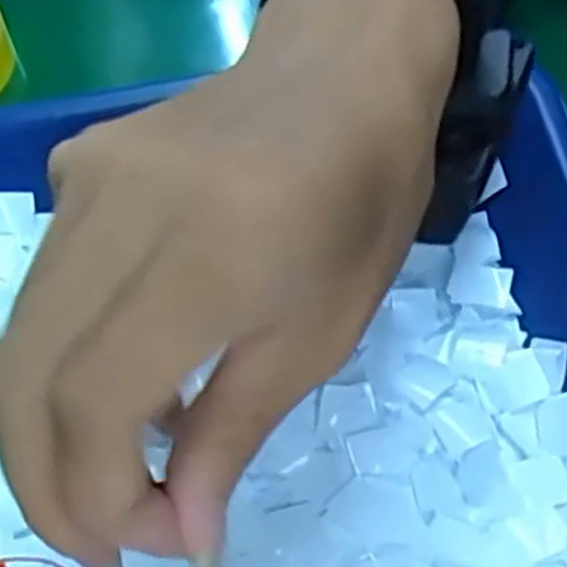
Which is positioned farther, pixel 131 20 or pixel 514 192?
pixel 131 20

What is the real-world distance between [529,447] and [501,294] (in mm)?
55

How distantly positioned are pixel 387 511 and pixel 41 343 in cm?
14.4

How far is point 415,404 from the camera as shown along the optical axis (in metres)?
0.274

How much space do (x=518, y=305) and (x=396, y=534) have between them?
9.3 centimetres

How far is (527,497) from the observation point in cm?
26.0

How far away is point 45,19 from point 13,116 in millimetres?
150

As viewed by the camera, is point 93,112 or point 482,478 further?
point 93,112

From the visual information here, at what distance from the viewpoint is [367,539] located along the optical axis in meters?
0.252

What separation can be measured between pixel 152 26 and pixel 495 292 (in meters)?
0.258

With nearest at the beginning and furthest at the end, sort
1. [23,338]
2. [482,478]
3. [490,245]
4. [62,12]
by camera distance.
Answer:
[23,338], [482,478], [490,245], [62,12]

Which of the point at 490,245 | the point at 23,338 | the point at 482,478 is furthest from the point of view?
the point at 490,245

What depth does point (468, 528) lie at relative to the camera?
0.257 m

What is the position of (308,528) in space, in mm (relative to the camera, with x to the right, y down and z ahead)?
(8, 75, 252)

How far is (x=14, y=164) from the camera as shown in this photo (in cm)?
31.4

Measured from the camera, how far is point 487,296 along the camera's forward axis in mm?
298

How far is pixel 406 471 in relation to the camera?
0.261 metres

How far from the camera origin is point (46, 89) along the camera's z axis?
1.546 feet

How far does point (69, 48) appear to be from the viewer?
454mm

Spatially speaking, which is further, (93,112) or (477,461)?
(93,112)

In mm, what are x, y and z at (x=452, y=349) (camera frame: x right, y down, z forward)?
(55, 22, 284)

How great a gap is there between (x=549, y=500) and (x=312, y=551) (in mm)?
74

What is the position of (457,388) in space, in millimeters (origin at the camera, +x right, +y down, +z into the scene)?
(56, 35, 278)
